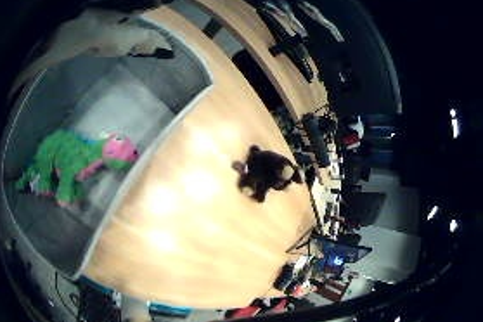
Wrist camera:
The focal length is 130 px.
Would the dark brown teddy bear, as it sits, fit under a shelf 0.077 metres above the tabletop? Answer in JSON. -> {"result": false}
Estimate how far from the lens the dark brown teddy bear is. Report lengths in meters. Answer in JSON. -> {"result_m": 0.377}
